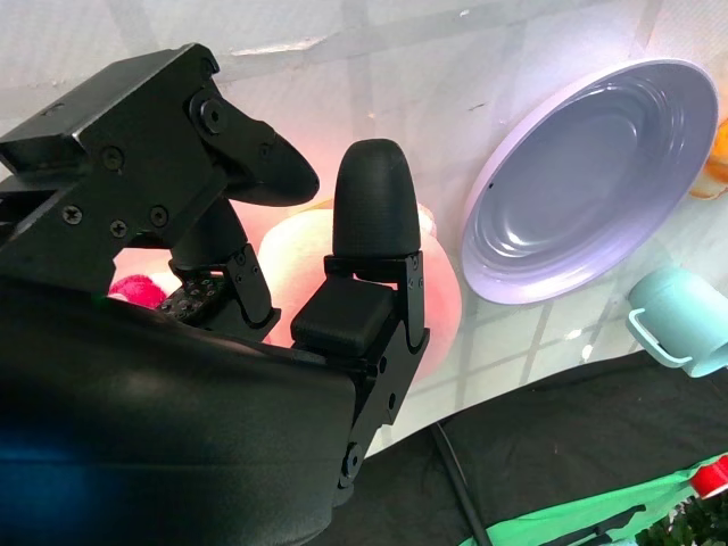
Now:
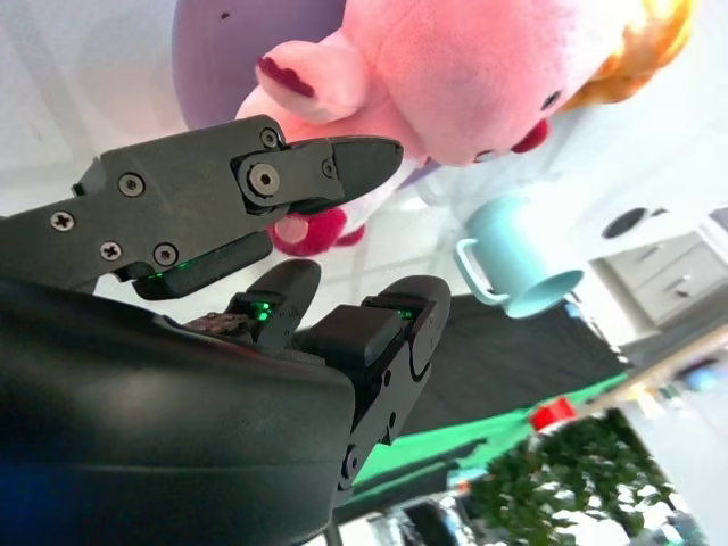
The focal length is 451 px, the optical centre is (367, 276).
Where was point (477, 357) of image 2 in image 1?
[622, 417]
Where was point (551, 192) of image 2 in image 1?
[703, 257]
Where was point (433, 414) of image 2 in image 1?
[589, 479]
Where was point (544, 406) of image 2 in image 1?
[707, 466]
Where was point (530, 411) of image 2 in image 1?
[692, 472]
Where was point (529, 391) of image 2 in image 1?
[689, 451]
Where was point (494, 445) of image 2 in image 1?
[649, 513]
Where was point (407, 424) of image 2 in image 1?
[564, 491]
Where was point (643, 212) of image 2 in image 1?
out of view
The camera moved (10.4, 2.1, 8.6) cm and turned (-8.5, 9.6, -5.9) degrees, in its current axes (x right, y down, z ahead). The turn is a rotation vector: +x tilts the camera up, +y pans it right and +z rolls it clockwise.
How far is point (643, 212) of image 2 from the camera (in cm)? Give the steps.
Match in image 1: out of view, so can't triangulate
Estimated depth ≈ 59.3 cm
